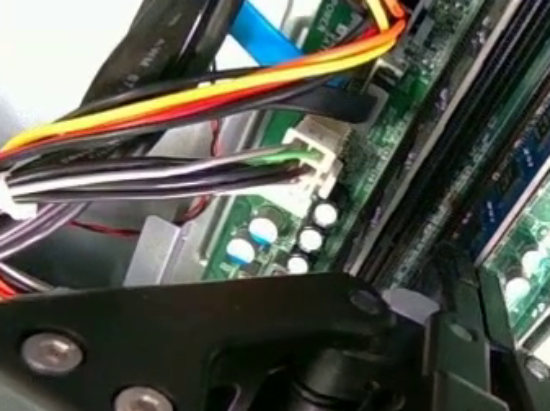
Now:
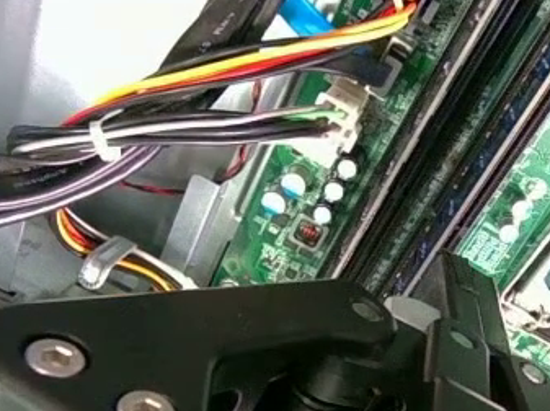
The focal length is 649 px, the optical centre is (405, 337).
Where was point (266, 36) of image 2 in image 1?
[216, 65]
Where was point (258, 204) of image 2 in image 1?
[224, 251]
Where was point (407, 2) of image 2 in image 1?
[393, 20]
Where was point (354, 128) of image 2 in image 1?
[332, 168]
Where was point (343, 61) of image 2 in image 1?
[313, 95]
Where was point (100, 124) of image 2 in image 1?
[5, 177]
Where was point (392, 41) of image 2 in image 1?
[377, 65]
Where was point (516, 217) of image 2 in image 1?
[527, 268]
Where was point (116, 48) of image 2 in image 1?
[57, 67]
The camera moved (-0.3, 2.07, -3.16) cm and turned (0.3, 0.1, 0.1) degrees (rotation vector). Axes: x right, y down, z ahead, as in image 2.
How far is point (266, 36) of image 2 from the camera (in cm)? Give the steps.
Same point in image 1: (216, 65)
Lens distortion: small
With the camera's turn undone = (216, 65) rotated by (-0.3, -0.1, -0.1) degrees = (215, 69)
Shift in x = 215 - 266 = -51 px
Pixels from centre = 215 - 405 = -190 px
Depth = (focal length * move right - pixels from centre * move ahead) / shift = (649 * (-0.3) - (-190) * (-3.16)) / (-51) = (-194.7 - 600.4) / (-51) = -795.1 / (-51) = 15.6 cm
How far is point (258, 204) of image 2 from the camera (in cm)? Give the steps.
Same point in image 1: (224, 251)
Lens distortion: small
With the camera's turn undone = (224, 251) rotated by (-0.3, -0.1, -0.1) degrees = (223, 255)
Shift in y = 255 - 204 = 51 px
Pixels from centre = 255 - 337 = -82 px
Depth = (focal length * move down - pixels from centre * move ahead) / shift = (649 * 2.07 - (-82) * (-3.16)) / 51 = (1343.43 - 259.12) / 51 = 1084.31 / 51 = 21.3 cm
